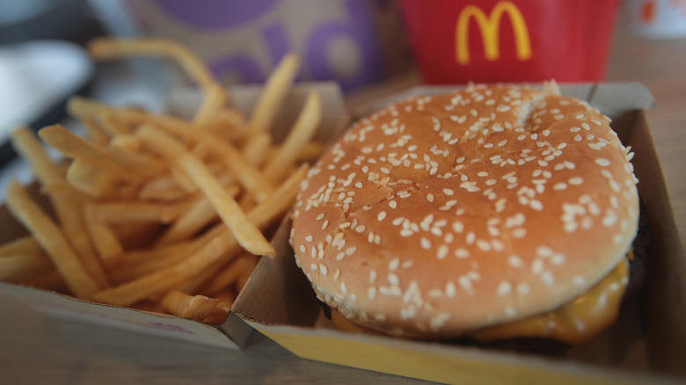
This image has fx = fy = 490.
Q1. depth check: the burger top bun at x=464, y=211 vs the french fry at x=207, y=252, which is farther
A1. the french fry

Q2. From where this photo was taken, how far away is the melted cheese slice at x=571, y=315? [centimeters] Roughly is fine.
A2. 13 centimeters

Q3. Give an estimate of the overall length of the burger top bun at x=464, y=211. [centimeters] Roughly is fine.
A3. 10 centimeters

